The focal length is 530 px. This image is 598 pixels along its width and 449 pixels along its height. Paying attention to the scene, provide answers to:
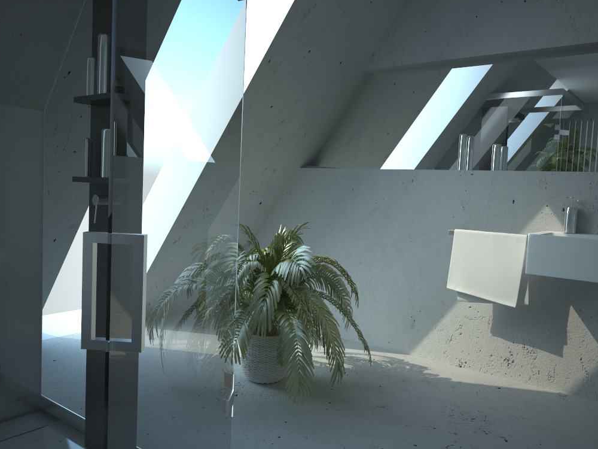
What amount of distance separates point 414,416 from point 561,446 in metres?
0.63

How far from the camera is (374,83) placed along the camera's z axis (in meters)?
3.77

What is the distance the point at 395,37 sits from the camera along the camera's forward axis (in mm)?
3530

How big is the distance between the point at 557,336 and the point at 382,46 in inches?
83.5

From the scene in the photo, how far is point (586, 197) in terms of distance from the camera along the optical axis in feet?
9.40

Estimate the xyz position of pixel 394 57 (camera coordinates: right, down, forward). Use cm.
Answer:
(64, -111, 354)

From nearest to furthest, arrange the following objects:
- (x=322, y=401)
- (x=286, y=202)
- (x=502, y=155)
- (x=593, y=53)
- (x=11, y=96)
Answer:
1. (x=11, y=96)
2. (x=322, y=401)
3. (x=593, y=53)
4. (x=502, y=155)
5. (x=286, y=202)

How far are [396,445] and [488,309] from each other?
1272mm

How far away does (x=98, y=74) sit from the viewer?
6.19 feet

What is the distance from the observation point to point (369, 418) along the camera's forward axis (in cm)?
251

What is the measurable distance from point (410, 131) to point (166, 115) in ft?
9.71

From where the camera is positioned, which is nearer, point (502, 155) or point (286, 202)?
point (502, 155)

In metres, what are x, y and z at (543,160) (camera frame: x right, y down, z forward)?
(1.43, -0.37, 3.10)

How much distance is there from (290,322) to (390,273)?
1.29 metres

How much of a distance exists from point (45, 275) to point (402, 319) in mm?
2209

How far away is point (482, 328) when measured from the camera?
323 centimetres

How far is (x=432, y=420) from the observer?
8.26ft

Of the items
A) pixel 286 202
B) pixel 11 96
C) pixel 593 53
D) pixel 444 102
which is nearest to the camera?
pixel 11 96

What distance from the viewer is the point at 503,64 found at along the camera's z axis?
10.6 feet

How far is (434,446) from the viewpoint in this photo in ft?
7.40

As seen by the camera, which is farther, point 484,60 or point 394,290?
point 394,290

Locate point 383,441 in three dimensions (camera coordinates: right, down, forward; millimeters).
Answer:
(364, 933, 2284)

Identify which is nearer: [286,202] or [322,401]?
[322,401]
